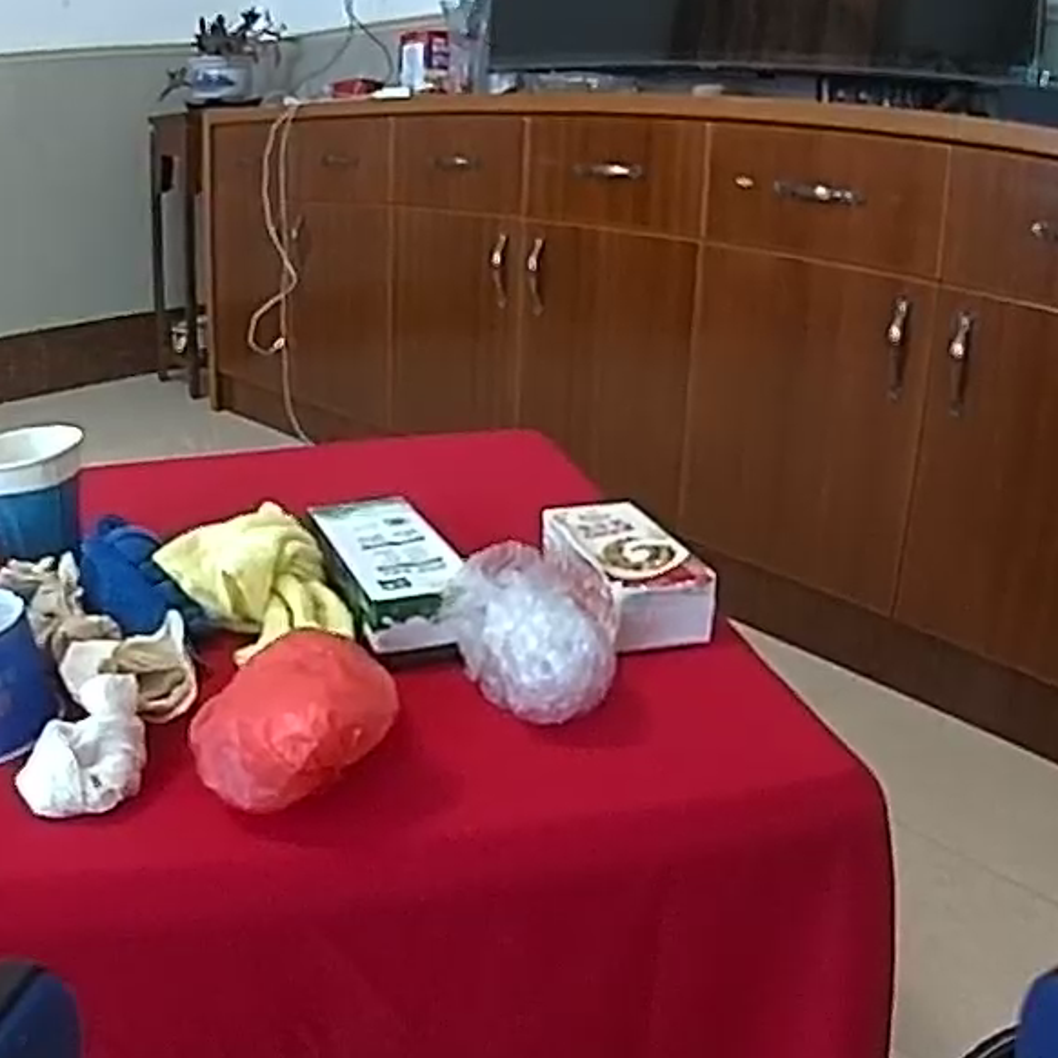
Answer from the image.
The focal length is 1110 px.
**After a quarter turn to the right, which edge would the red plastic bag near (313, 704) be closer to, the top or bottom?**
top

**Cutting the print down the middle and keeping only the right piece, would you still have most of the red plastic bag near (313, 704)?**
no

